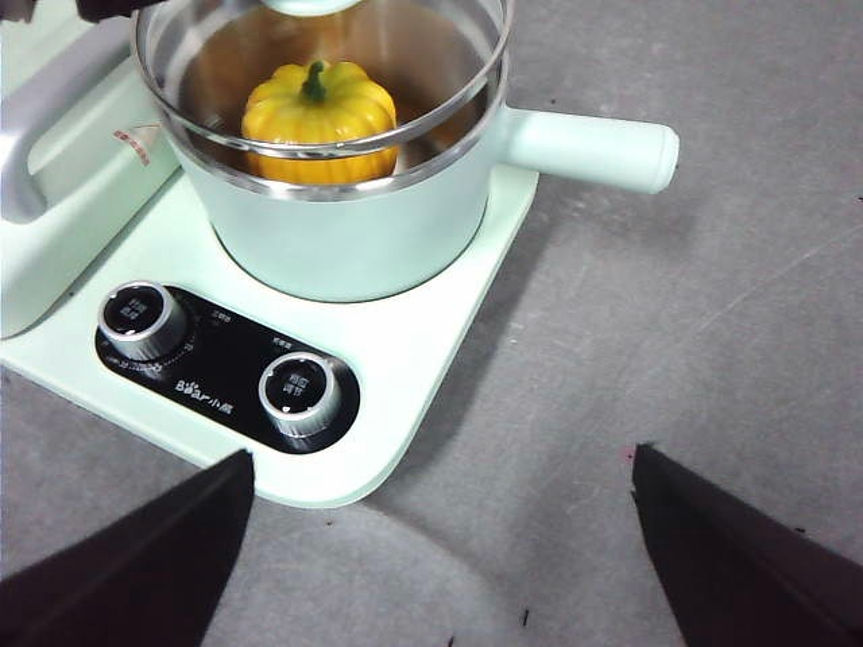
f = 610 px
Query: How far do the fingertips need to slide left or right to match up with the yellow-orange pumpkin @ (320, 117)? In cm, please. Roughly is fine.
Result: left by 6 centimetres
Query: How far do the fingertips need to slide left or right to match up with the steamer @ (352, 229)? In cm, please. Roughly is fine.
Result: left by 4 centimetres
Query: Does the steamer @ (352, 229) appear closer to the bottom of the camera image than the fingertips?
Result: no
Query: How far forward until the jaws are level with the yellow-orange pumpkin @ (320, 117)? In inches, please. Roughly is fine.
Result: 8 inches
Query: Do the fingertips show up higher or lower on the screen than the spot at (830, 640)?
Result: higher
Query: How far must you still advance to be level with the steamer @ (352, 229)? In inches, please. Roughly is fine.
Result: 6 inches
